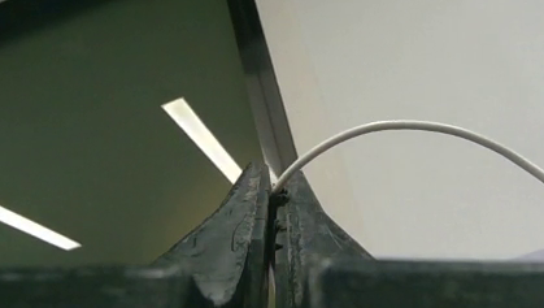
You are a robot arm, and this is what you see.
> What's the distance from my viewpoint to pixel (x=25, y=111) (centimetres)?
About 123.4 cm.
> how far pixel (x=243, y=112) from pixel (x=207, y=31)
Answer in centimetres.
About 22.0 cm.
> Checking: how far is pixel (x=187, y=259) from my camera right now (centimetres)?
About 8.8 cm.
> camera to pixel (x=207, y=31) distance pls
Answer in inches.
About 45.5 in.
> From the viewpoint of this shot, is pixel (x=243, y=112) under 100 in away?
Yes.
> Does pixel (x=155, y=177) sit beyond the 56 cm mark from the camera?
Yes.
